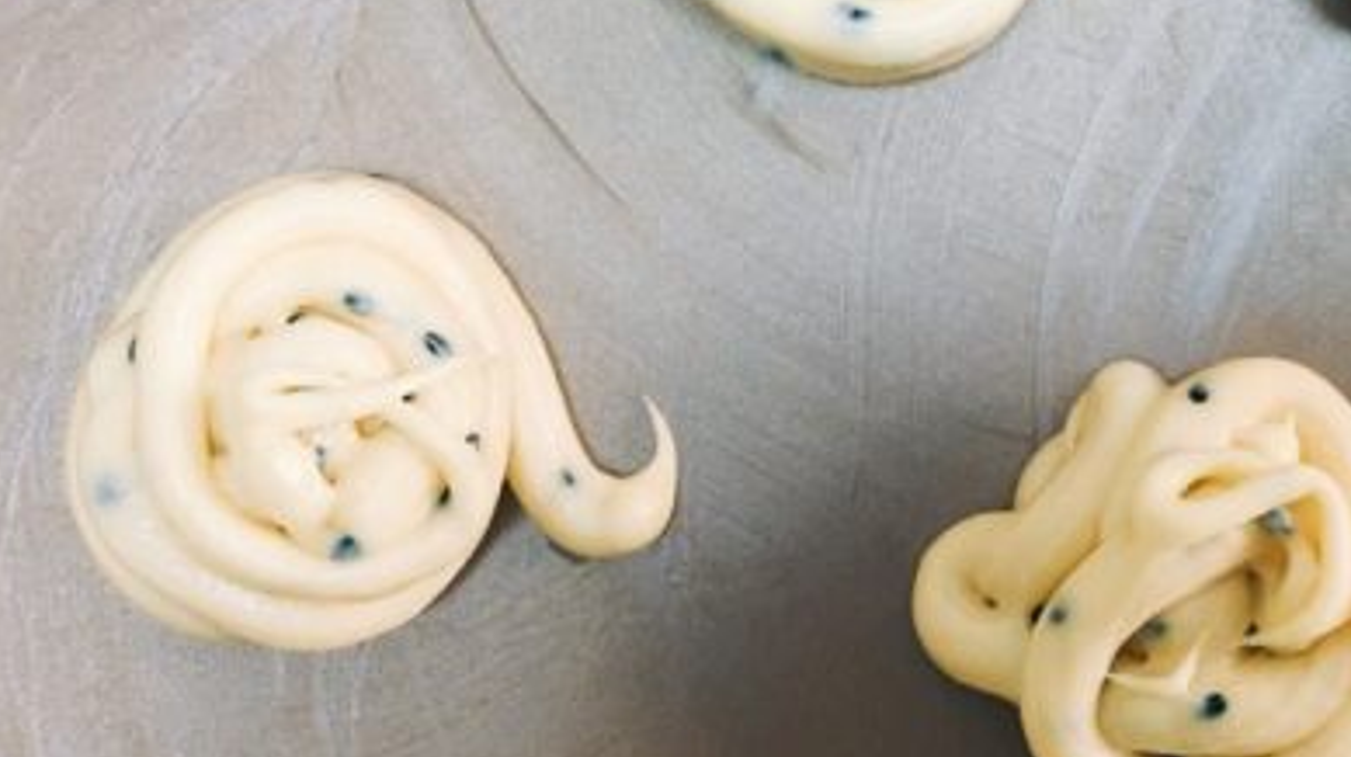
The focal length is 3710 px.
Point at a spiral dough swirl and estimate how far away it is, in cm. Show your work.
Location: (331, 418)
Opposite edges: (74, 432), (651, 411)
Size in pixels = √((651 - 74)² + (432 - 411)²) = 577 px
Real size ≈ 5.4 cm
Distance from the camera = focal length × real size / size in pixels = 3710 × 5.4 / 577 = 34.7 cm
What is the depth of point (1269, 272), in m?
0.370
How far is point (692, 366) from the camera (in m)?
0.364
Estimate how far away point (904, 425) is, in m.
0.365
